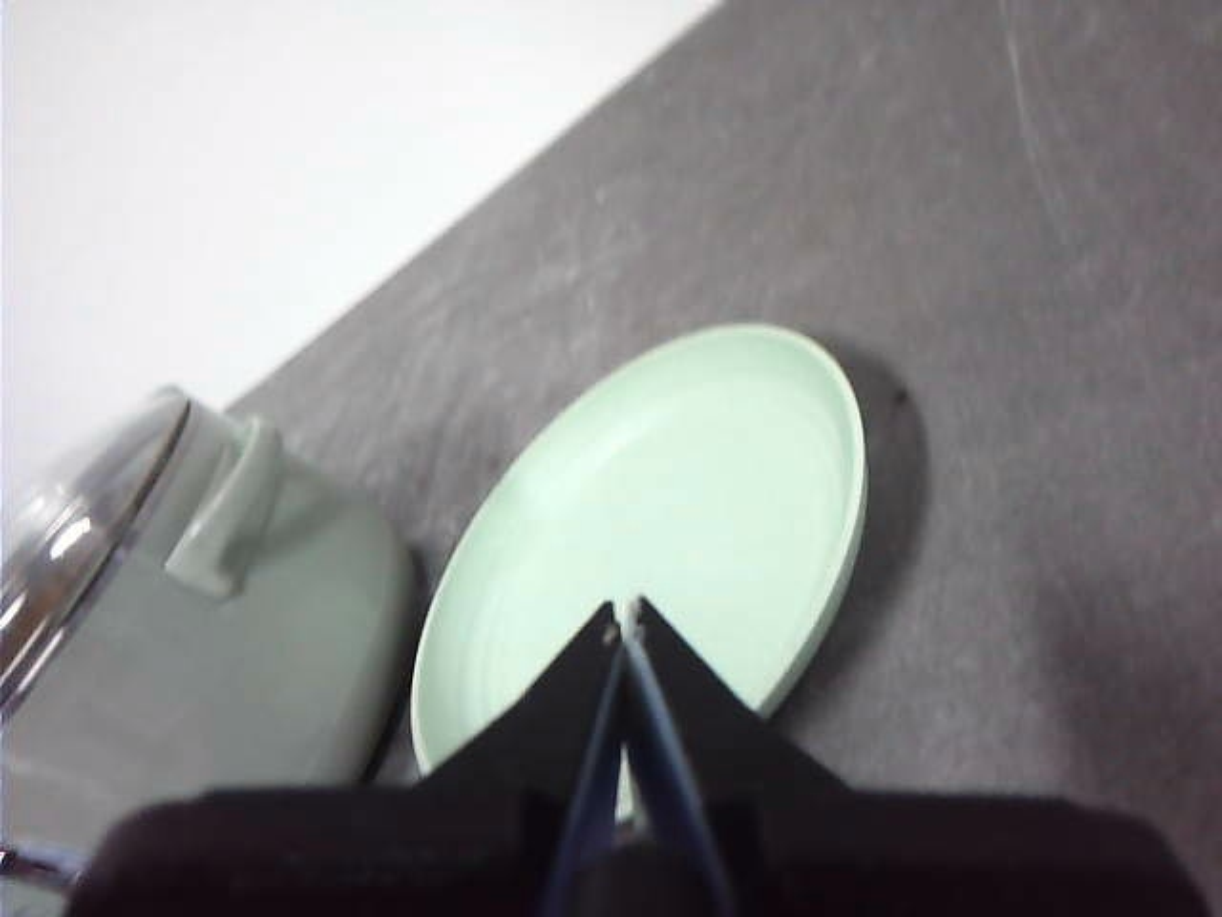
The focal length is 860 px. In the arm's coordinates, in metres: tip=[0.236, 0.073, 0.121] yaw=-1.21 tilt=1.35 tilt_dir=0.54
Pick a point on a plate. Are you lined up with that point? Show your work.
Plate: pixel (745, 478)
Spot straight below the gripper: (941, 898)
Offset right in the image ≈ -0.023 m
Offset up in the image ≈ 0.150 m
Image right, in the arm's axes = (cos(yaw), sin(yaw)) = (cos(-1.21), sin(-1.21)) = (0.353, -0.936)
Image up, in the arm's axes = (-sin(yaw), cos(yaw)) = (0.936, 0.353)
Move = offset right · image right + offset up · image up = -0.023 · (0.353, -0.936) + 0.150 · (0.936, 0.353) = (0.132, 0.074) m
New position = tip + move = (0.236, 0.073) + (0.132, 0.074) = (0.368, 0.147) m
Distance to move = √(0.132² + 0.074²) = 0.151 m
Lined up (within 0.02 m)? 0.151 ≥ 0.02, so no
